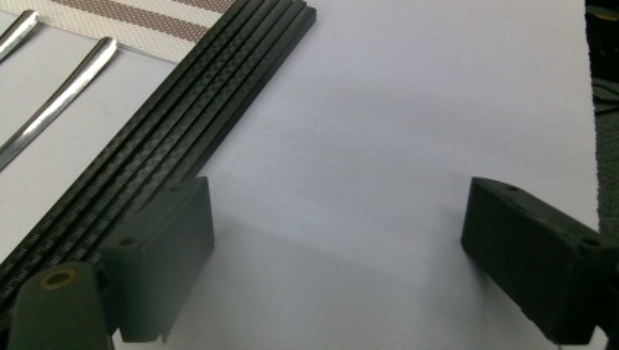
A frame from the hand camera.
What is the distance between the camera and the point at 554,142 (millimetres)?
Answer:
121mm.
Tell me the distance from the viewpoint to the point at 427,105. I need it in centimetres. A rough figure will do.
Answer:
13cm or so.
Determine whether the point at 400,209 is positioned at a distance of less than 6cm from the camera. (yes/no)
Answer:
No
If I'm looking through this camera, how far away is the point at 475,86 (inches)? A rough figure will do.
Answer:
The point at 475,86 sits about 5in away.
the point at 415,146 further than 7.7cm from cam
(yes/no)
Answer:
Yes
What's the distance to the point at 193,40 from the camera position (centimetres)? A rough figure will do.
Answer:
14cm from the camera.
